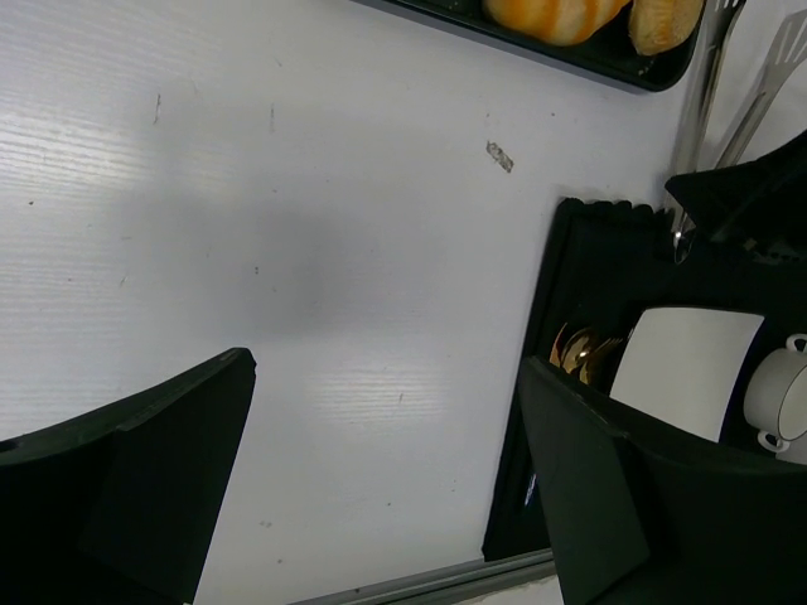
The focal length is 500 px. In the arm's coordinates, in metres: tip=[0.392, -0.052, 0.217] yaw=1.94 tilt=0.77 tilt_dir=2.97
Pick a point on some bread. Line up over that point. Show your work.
Bread: pixel (662, 24)
Spot straight below the gripper: (260, 264)
Gap right in the image ≈ 0.299 m
Gap up in the image ≈ 0.172 m
Image right, in the arm's axes = (cos(yaw), sin(yaw)) = (cos(1.94), sin(1.94)) = (-0.361, 0.933)
Image up, in the arm's axes = (-sin(yaw), cos(yaw)) = (-0.933, -0.361)
Move = gap right * image right + gap up * image up = 0.299 * (-0.361, 0.933) + 0.172 * (-0.933, -0.361) = (-0.268, 0.217) m
Target = tip + move = (0.392, -0.052) + (-0.268, 0.217) = (0.124, 0.165) m
Length of the move = sqrt((-0.268)^2 + 0.217^2) = 0.345 m
Lined up before moving (within 0.02 m)? 0.345 >= 0.02, so no
